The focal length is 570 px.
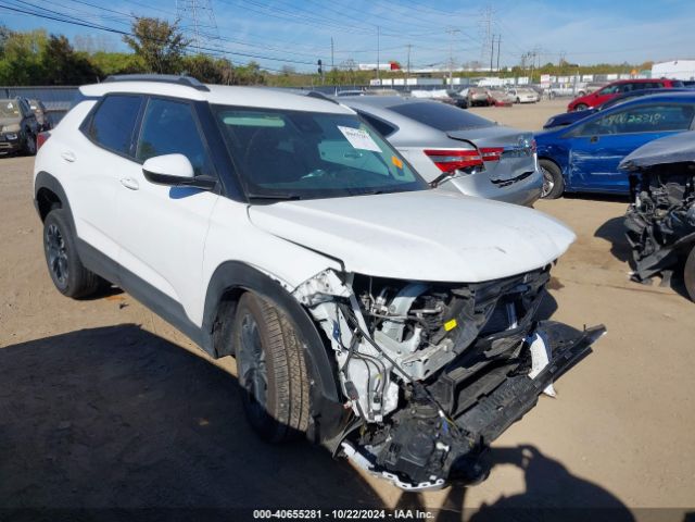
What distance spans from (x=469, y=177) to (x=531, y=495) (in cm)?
365

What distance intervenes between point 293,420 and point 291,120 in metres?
1.99

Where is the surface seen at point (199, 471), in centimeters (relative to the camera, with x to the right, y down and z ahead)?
(-78, 110, 298)

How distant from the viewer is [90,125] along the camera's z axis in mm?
4648

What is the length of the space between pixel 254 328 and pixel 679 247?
4.20 m

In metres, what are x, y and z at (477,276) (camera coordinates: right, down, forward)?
(0.55, 0.07, 2.43)

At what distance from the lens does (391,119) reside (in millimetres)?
6637

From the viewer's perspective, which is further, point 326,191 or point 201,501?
point 326,191

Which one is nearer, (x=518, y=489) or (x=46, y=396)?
(x=518, y=489)

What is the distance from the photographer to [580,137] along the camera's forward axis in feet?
29.6

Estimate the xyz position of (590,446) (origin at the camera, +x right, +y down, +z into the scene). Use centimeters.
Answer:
(137, 105, 323)

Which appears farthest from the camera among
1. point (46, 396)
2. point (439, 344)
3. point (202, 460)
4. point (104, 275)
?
point (104, 275)

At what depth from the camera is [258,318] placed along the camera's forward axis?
2.92 m

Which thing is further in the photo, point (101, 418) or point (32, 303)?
point (32, 303)

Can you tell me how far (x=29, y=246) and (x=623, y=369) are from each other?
666 centimetres

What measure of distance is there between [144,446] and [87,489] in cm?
40

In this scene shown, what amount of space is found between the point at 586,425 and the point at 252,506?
2006 mm

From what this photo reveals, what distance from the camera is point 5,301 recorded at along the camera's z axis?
524 cm

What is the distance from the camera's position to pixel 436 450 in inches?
96.2

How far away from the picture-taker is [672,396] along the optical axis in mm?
3715

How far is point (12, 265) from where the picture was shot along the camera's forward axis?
6.25 m

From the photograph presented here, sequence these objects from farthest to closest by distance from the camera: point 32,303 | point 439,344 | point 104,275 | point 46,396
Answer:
1. point 32,303
2. point 104,275
3. point 46,396
4. point 439,344

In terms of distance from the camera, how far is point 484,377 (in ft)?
9.89
